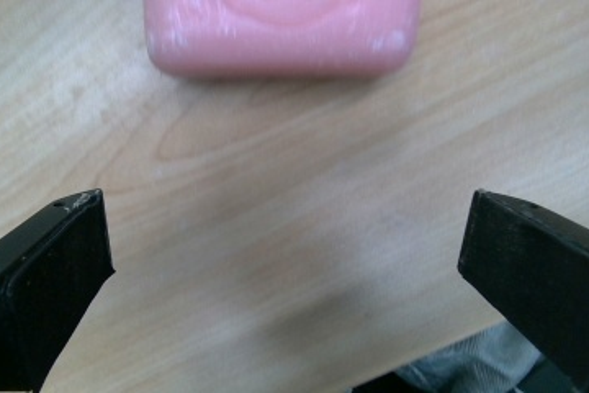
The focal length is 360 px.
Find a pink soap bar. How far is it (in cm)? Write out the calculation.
Location: (211, 36)
Opposite edges: (146, 38), (414, 38)
Size in the image = 414 − 146 = 268 px
True size ≈ 7.3 cm
Distance from the camera = focal length × true size ÷ size in the image = 360 × 7.3 ÷ 268 = 9.8 cm
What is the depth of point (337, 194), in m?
0.134
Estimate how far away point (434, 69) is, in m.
0.123
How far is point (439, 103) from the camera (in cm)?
12.5
